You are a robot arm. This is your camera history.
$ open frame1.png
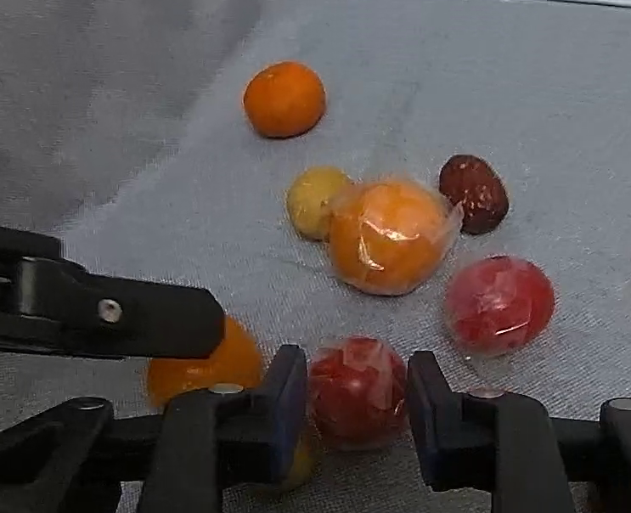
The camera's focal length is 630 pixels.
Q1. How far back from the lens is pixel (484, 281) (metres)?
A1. I'd estimate 0.183 metres.

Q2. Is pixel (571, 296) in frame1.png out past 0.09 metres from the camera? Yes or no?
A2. Yes

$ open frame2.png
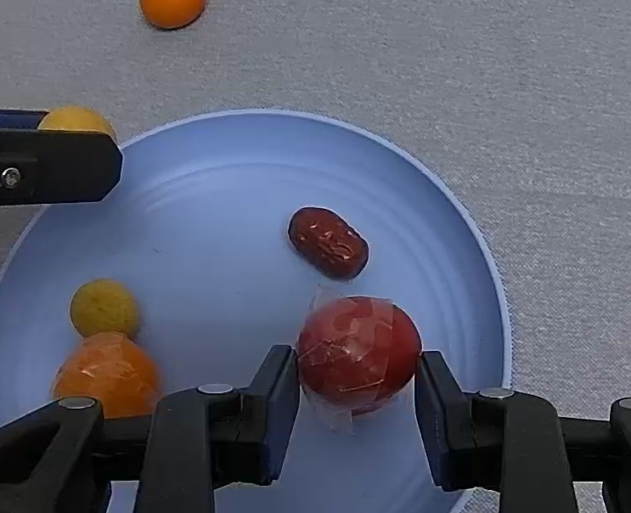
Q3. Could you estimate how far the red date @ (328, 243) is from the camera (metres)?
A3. Close to 0.239 metres.

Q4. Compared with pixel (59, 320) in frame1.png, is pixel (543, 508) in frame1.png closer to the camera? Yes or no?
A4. Yes

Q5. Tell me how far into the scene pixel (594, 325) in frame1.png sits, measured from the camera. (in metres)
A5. Looks like 0.190 metres.

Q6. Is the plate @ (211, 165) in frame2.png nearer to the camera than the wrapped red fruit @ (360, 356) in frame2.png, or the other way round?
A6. The nearer one is the wrapped red fruit.

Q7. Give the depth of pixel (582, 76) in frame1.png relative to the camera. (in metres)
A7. Looks like 0.272 metres.

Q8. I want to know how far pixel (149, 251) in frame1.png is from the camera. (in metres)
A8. About 0.270 metres from the camera.

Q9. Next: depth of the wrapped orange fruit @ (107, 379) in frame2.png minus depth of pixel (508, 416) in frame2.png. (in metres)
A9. Roughly 0.118 metres farther from the camera.

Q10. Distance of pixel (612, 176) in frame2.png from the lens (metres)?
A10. Roughly 0.256 metres from the viewpoint.

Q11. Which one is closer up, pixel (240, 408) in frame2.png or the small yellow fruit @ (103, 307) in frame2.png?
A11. Pixel (240, 408) in frame2.png is in front.

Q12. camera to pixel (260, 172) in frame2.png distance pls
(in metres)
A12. About 0.267 metres.

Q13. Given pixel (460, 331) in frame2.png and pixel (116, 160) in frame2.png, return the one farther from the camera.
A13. That would be pixel (460, 331) in frame2.png.

